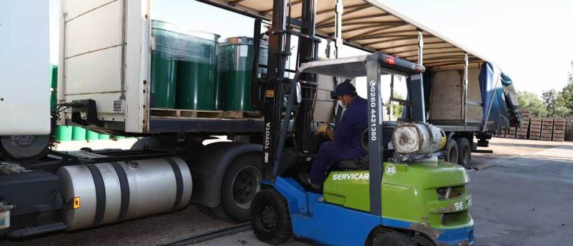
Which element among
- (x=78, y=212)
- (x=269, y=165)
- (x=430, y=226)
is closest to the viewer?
(x=430, y=226)

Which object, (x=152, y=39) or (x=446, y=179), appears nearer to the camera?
(x=446, y=179)

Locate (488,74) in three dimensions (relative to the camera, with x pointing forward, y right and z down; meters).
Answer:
(11.73, 5.79, -1.41)

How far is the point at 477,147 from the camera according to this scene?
45.9ft

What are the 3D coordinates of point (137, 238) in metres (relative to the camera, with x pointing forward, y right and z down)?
(4.69, -1.71, 1.33)

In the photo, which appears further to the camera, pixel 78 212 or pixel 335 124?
pixel 335 124

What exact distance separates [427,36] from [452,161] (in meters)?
3.75

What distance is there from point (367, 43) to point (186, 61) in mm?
6202

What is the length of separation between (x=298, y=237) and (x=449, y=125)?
876 centimetres

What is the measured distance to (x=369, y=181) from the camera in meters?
3.51

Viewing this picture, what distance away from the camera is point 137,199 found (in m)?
4.33

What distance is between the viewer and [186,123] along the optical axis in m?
4.57

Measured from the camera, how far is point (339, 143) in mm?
3879

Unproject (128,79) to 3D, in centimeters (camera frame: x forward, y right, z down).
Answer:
(427, -165, -45)

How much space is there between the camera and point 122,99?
438 cm

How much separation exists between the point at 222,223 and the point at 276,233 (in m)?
1.28

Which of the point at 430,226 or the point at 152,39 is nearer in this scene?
the point at 430,226

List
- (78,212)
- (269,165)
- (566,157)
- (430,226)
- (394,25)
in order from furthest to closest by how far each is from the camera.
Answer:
1. (566,157)
2. (394,25)
3. (269,165)
4. (78,212)
5. (430,226)

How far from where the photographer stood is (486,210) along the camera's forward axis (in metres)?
6.45

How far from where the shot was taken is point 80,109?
509cm

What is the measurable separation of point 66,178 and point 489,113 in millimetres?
11722

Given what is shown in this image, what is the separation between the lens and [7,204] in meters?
3.28

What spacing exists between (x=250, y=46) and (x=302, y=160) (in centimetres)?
165
